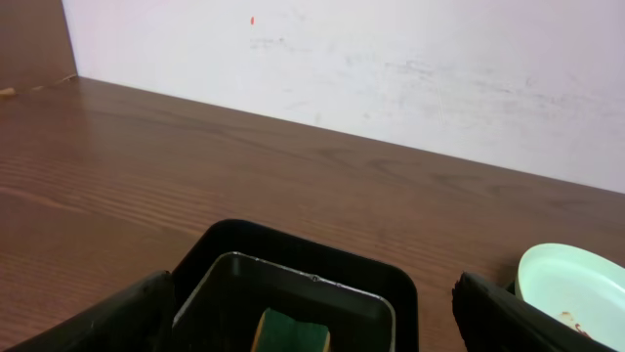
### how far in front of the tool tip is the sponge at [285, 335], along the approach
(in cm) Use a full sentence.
The axial distance from the jaws to the sponge at [285, 335] is 7.9 cm.

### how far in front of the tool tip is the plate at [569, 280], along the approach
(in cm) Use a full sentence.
The axial distance from the jaws to the plate at [569, 280] is 18.1 cm.

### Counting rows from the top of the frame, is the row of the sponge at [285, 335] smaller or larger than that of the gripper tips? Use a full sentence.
The row number is larger for the sponge at [285, 335].

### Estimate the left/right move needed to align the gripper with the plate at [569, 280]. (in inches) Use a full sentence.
Measured left/right from the fingertips, the plate at [569, 280] sits 10.7 in to the right.

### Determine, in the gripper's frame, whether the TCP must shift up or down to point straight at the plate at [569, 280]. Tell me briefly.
Move the gripper down.

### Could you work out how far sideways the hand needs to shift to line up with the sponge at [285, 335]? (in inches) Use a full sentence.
Measured left/right from the fingertips, the sponge at [285, 335] sits 0.8 in to the left.

